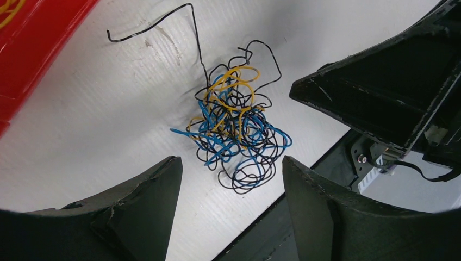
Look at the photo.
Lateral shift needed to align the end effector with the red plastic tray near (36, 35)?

left by 10.6 centimetres

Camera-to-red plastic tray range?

about 12.5 centimetres

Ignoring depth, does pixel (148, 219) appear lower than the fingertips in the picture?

yes

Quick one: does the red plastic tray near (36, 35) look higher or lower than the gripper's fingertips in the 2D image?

higher

